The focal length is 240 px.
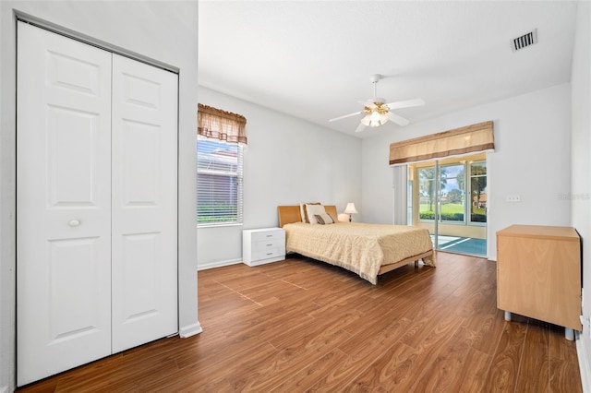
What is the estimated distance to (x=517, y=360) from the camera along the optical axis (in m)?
1.55

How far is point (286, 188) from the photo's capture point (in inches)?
189

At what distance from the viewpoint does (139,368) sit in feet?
4.79

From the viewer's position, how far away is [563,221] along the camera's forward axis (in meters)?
3.52

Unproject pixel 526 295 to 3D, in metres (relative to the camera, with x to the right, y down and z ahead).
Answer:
(1.85, 0.80, 1.93)

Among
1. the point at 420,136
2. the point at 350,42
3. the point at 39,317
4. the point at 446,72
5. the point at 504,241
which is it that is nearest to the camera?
the point at 39,317

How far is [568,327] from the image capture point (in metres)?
1.75

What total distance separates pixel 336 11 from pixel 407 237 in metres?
2.82

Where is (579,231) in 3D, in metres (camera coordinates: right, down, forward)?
(2.39, 0.29, 2.03)

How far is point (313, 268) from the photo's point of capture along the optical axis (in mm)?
3689

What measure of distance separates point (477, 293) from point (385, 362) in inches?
71.4

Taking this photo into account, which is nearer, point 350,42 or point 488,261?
point 350,42

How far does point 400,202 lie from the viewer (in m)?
5.71

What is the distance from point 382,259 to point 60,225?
9.45ft

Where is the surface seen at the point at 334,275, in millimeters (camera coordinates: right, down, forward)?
(547, 1101, 3361)

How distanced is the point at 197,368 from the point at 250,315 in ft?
2.34

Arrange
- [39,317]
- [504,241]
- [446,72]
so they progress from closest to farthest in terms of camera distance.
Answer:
[39,317], [504,241], [446,72]

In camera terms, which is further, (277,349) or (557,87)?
(557,87)

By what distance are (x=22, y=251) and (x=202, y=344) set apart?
1183 millimetres

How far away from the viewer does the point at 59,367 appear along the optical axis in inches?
55.1

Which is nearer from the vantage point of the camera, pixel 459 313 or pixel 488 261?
pixel 459 313

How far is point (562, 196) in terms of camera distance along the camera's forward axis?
353 centimetres

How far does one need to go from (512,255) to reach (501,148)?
9.77ft
